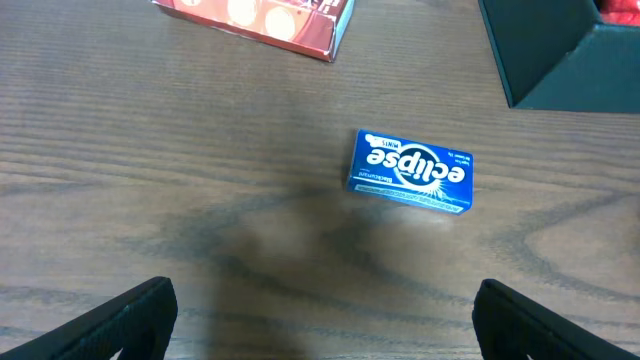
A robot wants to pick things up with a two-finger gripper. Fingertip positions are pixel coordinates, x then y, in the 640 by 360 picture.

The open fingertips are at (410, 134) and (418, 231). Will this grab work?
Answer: Yes

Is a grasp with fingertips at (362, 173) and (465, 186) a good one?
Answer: No

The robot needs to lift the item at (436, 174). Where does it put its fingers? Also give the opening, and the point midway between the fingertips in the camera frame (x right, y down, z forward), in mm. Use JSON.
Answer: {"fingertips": [[396, 235], [411, 127]], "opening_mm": 80, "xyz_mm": [54, -2, 216]}

